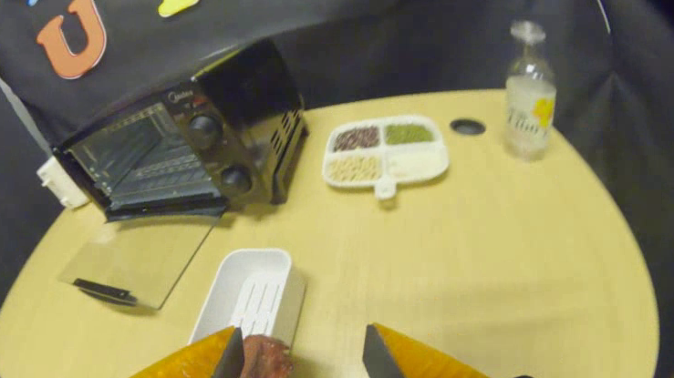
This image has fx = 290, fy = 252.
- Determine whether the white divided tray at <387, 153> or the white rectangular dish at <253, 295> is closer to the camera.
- It looks like the white rectangular dish is nearer.
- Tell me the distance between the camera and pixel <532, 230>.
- Roughly 0.239 m.
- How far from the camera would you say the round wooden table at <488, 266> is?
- About 0.224 m.
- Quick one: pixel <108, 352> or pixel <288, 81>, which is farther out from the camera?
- Pixel <288, 81>, by depth.
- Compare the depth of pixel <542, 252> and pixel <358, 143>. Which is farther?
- Pixel <358, 143> is the farther one.
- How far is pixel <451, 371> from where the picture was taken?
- Approximately 0.086 m.
